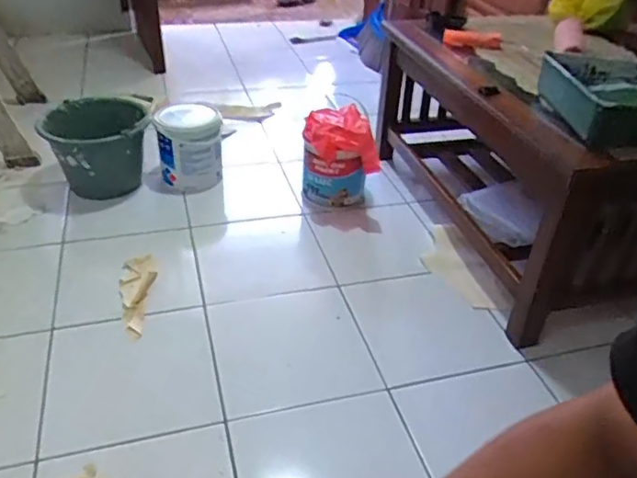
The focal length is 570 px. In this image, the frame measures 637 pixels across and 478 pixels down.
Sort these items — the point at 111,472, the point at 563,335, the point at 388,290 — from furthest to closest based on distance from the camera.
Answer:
the point at 388,290, the point at 563,335, the point at 111,472

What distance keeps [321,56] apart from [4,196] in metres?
1.465

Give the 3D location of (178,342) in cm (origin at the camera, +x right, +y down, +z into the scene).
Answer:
(-27.7, 20.5, 113.3)

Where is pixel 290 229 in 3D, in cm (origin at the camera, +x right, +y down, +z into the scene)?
(-7.5, -2.5, 150.6)

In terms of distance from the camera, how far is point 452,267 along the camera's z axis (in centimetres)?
131.3

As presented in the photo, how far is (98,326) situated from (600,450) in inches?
38.19

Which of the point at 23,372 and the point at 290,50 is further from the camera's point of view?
the point at 290,50

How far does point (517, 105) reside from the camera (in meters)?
1.107

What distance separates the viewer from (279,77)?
2.383 m

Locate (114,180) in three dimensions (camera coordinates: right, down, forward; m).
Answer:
(-0.527, -0.151, 1.477)

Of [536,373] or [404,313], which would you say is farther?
[404,313]

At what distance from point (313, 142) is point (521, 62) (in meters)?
0.502

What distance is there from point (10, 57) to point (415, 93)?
51.38 inches

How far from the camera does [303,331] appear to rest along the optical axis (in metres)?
1.169

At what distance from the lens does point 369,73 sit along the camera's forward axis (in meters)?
2.210

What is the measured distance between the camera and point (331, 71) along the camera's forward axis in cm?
248.5

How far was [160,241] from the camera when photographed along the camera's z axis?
139.6 centimetres

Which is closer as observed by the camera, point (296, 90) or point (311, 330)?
point (311, 330)

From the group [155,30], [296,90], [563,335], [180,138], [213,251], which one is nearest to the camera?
[563,335]

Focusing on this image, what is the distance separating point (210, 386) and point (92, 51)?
1722 millimetres

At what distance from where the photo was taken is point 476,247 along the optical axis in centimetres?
128.2

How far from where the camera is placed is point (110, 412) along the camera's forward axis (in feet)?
3.432

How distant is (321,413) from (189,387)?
27.5 cm
